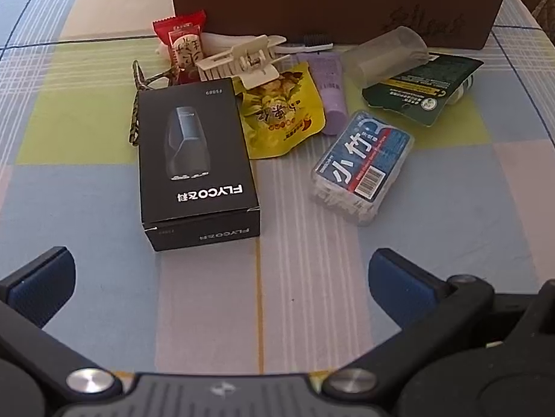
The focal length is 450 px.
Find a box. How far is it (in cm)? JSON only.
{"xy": [199, 197], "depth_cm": 29.8}
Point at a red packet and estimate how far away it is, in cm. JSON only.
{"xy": [179, 34], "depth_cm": 41.6}
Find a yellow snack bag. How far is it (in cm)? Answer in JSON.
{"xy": [283, 110], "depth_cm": 37.7}
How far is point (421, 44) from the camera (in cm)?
38.7
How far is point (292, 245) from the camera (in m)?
0.319
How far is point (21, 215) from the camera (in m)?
0.349
